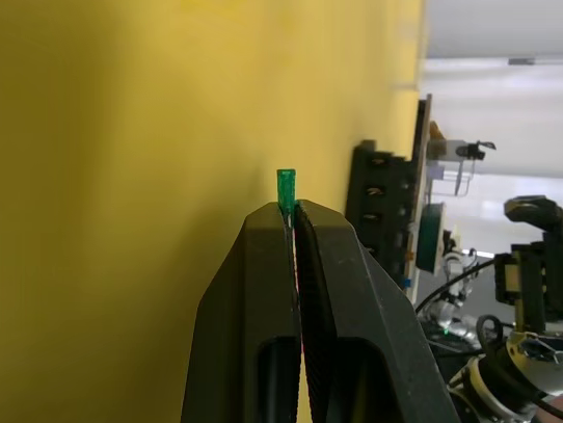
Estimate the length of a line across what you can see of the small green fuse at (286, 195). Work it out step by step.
Physical size ≈ 1.1 cm
Edge pixels: (286, 168), (286, 217)
Size in the image = 217 - 168 = 49 px
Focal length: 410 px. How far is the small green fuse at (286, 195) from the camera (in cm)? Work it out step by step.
Distance = focal length · physical size / size in the image = 410 · 1.1 / 49 = 9.2 cm
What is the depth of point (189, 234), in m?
0.088
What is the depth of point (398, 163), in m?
0.222
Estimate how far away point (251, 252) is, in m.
0.071
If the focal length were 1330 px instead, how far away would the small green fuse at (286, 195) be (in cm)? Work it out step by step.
Distance = focal length · physical size / size in the image = 1330 · 1.1 / 49 = 29.9 cm
